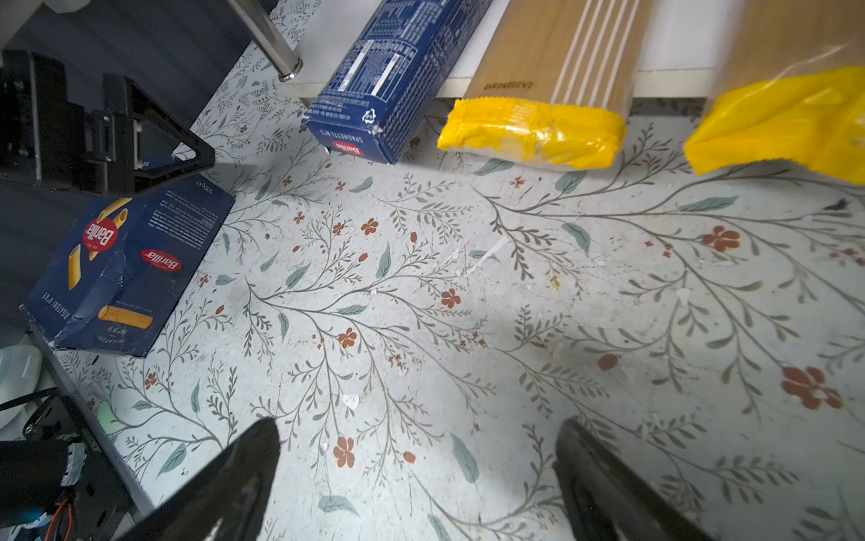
Should the end effector go left or right so it's aligned with the Barilla box at (103, 297)?
Left.

How far ahead of your fingertips is the Barilla box at (103, 297), counting only the way the gripper faces?
174 millimeters.

